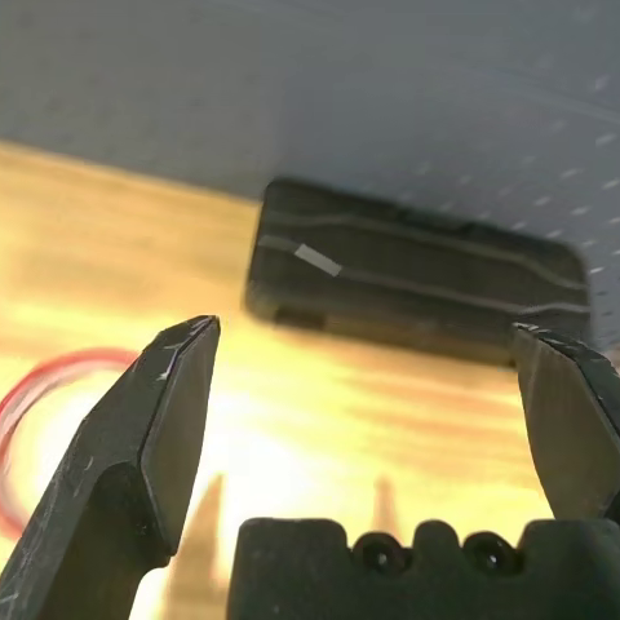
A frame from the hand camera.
Operator: What's your best estimate of how long the black box is? Write numbers in words.
Robot: nineteen centimetres
Operator: Check whether the width of the black box is under 6 centimetres.
Robot: no
